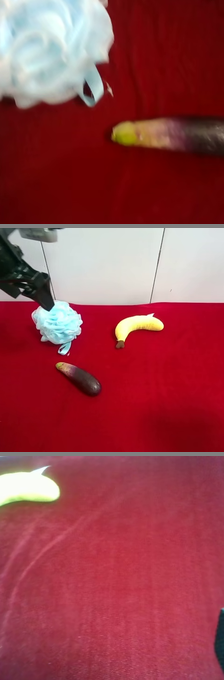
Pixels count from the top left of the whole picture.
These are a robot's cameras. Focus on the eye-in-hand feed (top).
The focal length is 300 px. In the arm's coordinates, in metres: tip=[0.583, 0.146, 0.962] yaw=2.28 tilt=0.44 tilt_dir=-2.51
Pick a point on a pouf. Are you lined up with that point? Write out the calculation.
Pouf: at (25, 49)
Where the gripper would land: (101, 149)
Gap right in the picture: about -0.060 m
Gap up in the picture: about 0.088 m
Picture right, in the arm's axes = (cos(yaw), sin(yaw)) = (cos(2.28), sin(2.28)) = (-0.651, 0.759)
Picture up, in the arm's axes = (-sin(yaw), cos(yaw)) = (-0.759, -0.651)
Move = gap right * picture right + gap up * picture up = -0.060 * (-0.651, 0.759) + 0.088 * (-0.759, -0.651) = (-0.028, -0.103) m
Target = tip + move = (0.583, 0.146) + (-0.028, -0.103) = (0.555, 0.043) m
Distance to move = sqrt((-0.028)^2 + (-0.103)^2) = 0.107 m
Lined up (within 0.02 m)? 0.107 >= 0.02, so no
